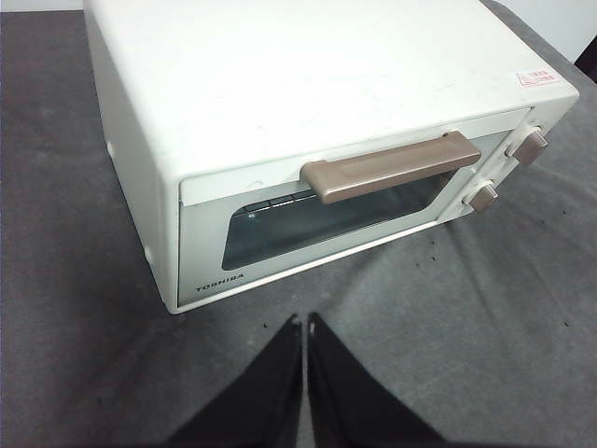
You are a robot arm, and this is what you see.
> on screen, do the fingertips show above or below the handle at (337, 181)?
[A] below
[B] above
[A] below
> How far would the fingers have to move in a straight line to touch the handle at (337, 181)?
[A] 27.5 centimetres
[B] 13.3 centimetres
[B] 13.3 centimetres
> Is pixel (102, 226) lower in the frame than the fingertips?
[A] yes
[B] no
[B] no
